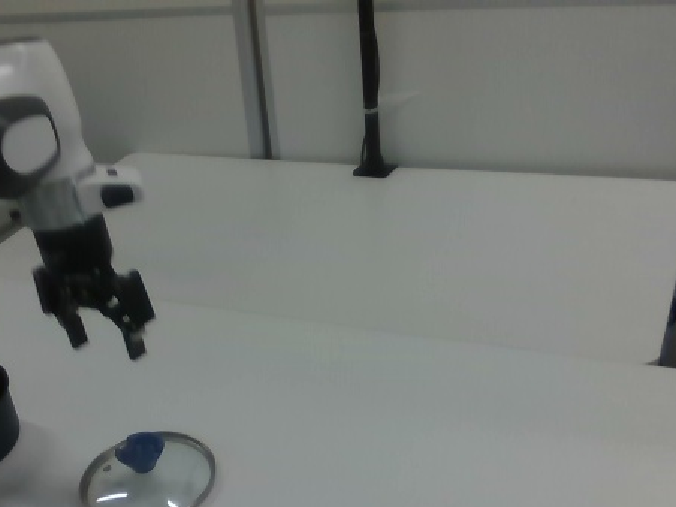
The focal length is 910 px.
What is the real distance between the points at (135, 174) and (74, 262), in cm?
11.0
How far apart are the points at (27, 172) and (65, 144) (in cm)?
8.2
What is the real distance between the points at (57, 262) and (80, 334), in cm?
13.3
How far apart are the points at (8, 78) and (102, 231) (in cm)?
18.5
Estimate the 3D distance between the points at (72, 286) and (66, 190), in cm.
12.4
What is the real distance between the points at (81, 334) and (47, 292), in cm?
6.5
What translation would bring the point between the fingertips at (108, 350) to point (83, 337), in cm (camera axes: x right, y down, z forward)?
-3.3, -1.6, 2.4
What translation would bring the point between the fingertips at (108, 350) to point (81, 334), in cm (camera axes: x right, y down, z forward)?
-3.4, -1.9, 2.2
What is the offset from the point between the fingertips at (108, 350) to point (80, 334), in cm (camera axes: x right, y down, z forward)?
-3.6, -1.9, 2.0
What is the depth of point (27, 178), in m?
0.82
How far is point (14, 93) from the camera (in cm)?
81.8
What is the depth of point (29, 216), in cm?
90.8
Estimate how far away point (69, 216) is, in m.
0.90
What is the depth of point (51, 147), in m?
0.84
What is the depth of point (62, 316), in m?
1.02
